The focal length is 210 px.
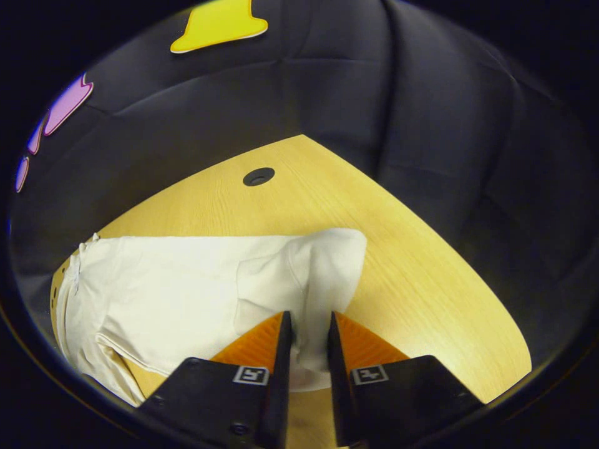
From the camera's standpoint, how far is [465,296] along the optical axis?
118mm

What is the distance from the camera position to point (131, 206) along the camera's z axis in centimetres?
36.1

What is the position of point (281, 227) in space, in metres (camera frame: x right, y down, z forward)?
(-0.020, 0.003, 0.220)

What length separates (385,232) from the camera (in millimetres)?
188

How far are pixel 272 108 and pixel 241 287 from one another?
383 millimetres

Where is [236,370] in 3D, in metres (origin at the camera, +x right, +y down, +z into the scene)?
(-0.026, 0.068, 0.059)

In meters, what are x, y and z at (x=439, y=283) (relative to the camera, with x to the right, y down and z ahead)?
(0.121, 0.057, 0.136)

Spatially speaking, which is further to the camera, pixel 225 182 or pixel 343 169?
pixel 225 182

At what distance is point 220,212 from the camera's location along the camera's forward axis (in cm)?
26.1

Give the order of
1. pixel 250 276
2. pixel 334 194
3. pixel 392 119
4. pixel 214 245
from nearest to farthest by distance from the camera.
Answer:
pixel 250 276 → pixel 214 245 → pixel 334 194 → pixel 392 119

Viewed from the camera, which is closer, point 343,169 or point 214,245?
point 214,245

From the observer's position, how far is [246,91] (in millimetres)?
293

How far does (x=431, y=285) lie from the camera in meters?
0.137

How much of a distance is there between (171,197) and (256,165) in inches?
7.20

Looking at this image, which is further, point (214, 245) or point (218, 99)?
point (218, 99)

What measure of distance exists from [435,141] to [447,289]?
354mm

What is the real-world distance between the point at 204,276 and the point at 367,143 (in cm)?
45.6

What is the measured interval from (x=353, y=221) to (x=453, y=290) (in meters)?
0.131

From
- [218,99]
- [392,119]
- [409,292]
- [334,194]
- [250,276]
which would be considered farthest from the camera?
[392,119]

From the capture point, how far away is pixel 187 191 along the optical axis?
334 mm

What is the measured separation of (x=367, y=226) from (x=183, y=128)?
37.6 cm

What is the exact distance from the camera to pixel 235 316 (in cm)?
14.9

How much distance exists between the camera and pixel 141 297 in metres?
0.172
